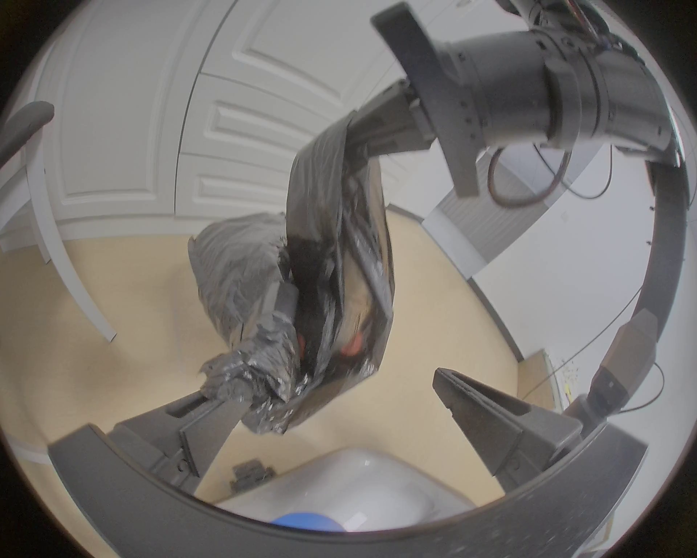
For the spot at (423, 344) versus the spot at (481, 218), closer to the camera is the spot at (423, 344).
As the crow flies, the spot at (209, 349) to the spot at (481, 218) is 243 inches.
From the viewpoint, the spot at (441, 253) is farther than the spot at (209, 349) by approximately 65 inches.
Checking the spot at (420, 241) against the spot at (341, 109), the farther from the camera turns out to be the spot at (420, 241).
